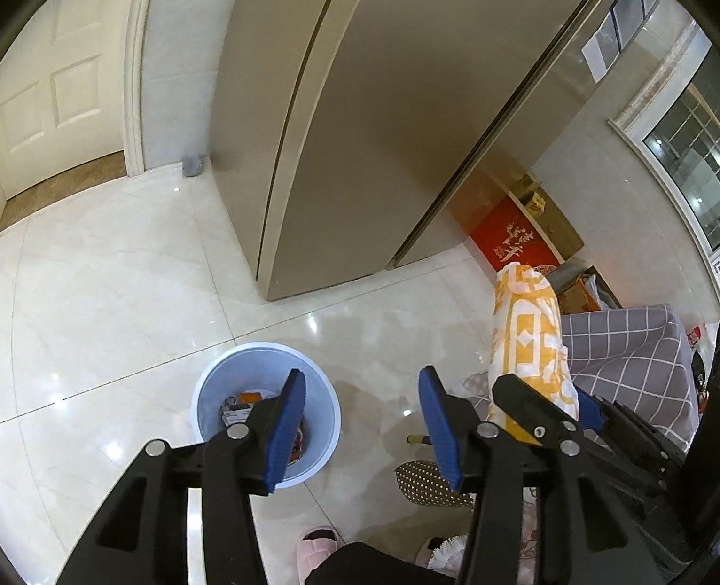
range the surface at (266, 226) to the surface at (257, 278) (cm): 21
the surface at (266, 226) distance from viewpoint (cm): 59
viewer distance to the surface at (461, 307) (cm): 107
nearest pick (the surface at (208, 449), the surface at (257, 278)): surface at (208, 449)
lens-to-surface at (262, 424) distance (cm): 8
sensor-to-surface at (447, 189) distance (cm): 74
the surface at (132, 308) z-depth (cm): 61
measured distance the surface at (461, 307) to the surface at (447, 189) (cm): 50
